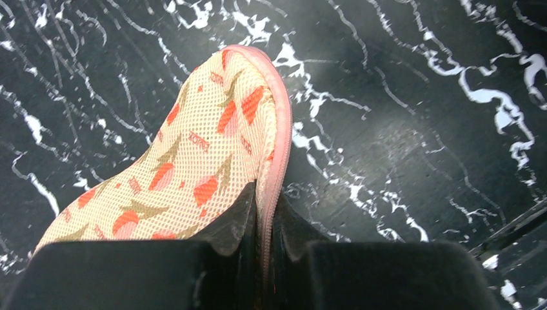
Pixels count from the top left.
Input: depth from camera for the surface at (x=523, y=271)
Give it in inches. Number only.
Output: 9.7
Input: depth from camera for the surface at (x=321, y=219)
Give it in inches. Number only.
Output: 10.0
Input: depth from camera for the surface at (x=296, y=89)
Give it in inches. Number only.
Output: 9.7
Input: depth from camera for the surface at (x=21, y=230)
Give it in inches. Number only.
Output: 10.8
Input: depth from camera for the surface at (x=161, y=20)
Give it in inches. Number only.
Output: 9.8
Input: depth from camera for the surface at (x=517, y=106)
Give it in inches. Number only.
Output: 9.3
